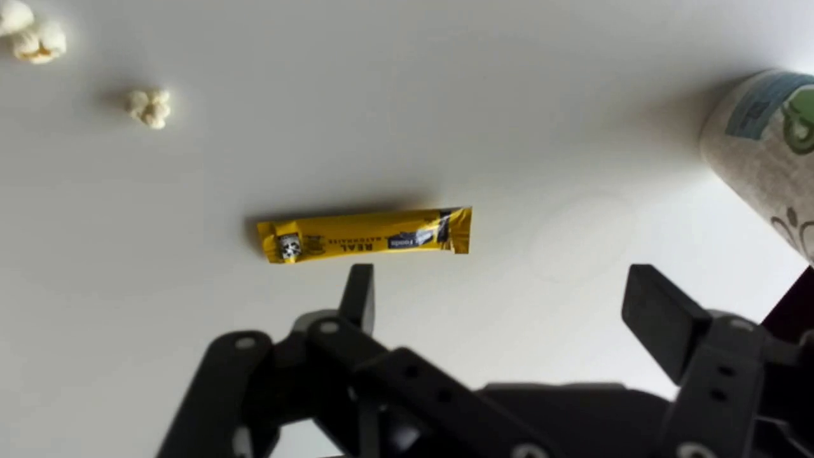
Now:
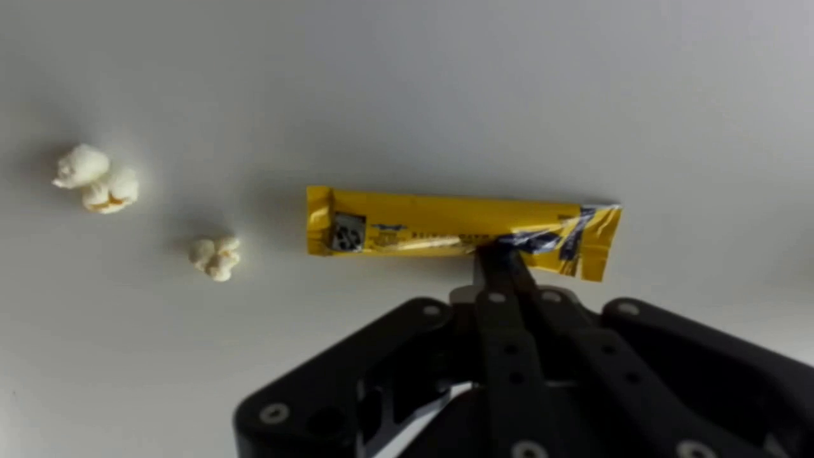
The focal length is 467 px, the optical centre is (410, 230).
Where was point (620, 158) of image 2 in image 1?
[485, 28]
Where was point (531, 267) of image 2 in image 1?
moved
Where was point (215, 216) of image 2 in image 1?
[145, 72]
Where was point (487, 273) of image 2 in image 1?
on the gripper
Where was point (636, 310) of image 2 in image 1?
on the gripper
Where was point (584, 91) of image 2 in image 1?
out of view
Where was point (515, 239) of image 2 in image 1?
moved
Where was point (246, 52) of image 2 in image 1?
out of view
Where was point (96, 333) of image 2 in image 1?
[29, 188]
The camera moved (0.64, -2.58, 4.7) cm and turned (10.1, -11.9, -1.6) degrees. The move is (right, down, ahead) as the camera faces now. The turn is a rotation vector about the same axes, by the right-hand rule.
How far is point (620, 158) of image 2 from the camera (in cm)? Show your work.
Match in image 1: (485, 28)
Lens distortion: small
Without the rotation = (485, 28) rotated by (-10.1, 11.9, 1.6) degrees = (587, 115)
Shift in y = 115 - 158 = -43 px
Pixels from centre = 115 - 230 = -115 px
Depth = (focal length * move down - pixels from centre * move ahead) / shift = (467 * (-2.58) - (-115) * 4.7) / (-43) = (-1204.86 - (-540.5)) / (-43) = -664.36 / (-43) = 15.5 cm
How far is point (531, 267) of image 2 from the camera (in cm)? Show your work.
Match in image 1: it moved, so can't triangulate
Estimated depth ≈ 16.6 cm
